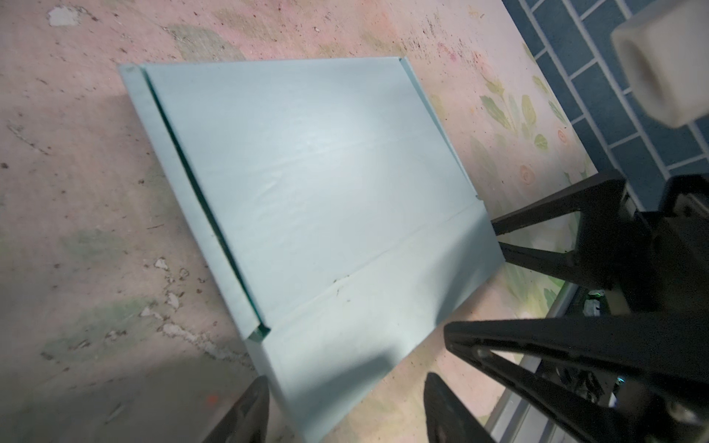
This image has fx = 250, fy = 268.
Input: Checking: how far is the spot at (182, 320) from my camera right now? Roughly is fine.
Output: approx. 4 inches
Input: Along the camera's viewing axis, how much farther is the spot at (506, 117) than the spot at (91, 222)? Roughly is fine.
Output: approx. 8 inches
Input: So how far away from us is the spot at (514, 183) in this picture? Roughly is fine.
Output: approx. 11 inches
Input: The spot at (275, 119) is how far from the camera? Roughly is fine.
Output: approx. 4 inches
